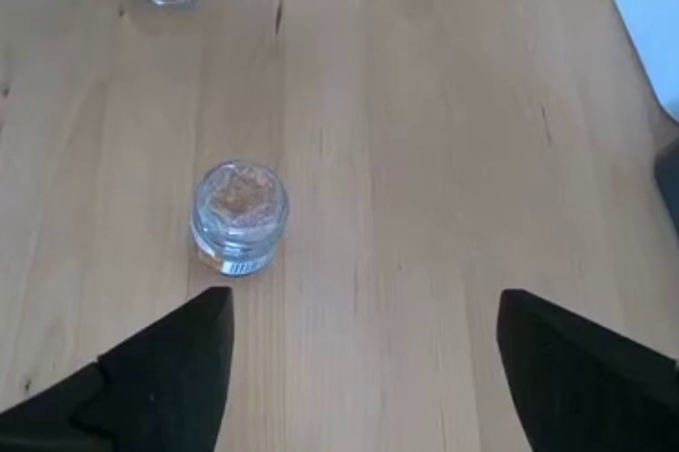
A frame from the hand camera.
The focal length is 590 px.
(1) How broad is the little spice jar located at (x=240, y=193)?
(A) 3.8 cm
(B) 6.0 cm
Solution: (A)
(2) How far does the little spice jar located at (x=240, y=193) lie from the point of view of this shot?
(A) 41.8 cm
(B) 14.0 cm
(C) 24.2 cm
(D) 8.1 cm
Solution: (C)
